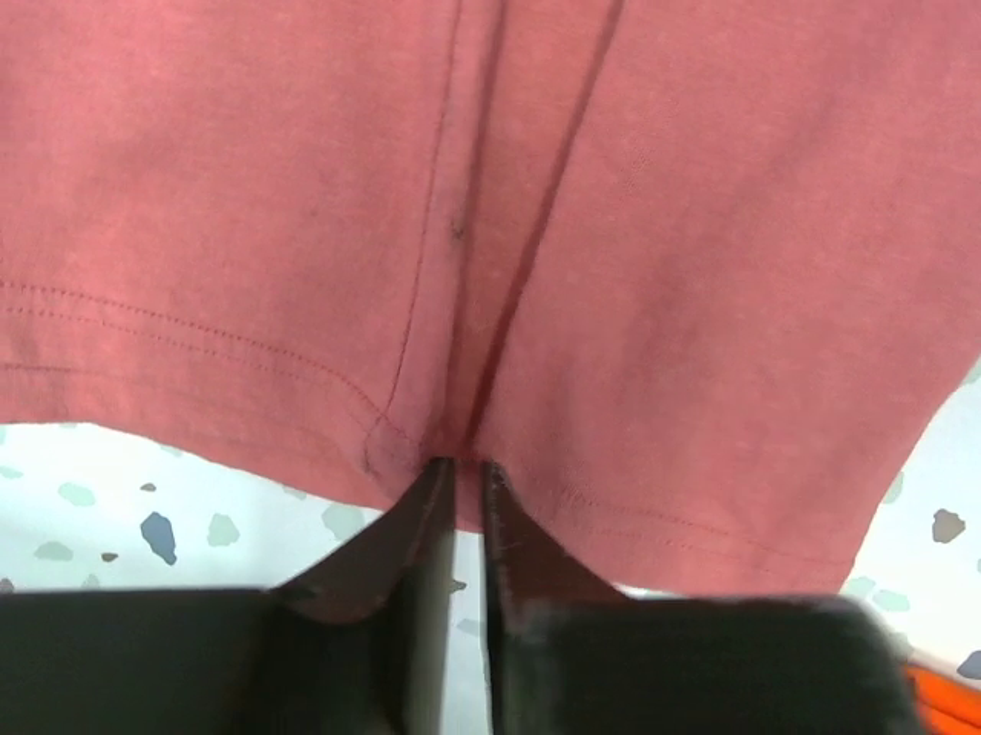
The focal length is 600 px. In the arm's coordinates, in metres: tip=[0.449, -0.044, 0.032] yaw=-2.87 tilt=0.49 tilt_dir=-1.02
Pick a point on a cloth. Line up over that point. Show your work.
Cloth: at (641, 253)
Spot straight below the gripper: (475, 448)
Error right in the image ≈ 0.039 m
Error up in the image ≈ 0.053 m
Image right, in the arm's axes = (cos(yaw), sin(yaw)) = (cos(-2.87), sin(-2.87)) = (-0.963, -0.268)
Image up, in the arm's axes = (-sin(yaw), cos(yaw)) = (0.268, -0.963)
Move = error right × image right + error up × image up = 0.039 × (-0.963, -0.268) + 0.053 × (0.268, -0.963) = (-0.023, -0.061) m
New position = tip + move = (0.449, -0.044) + (-0.023, -0.061) = (0.426, -0.105) m
Distance to move = √((-0.023)² + (-0.061)²) = 0.065 m
Lined up before the move (within 0.02 m)? 0.065 ≥ 0.02, so no
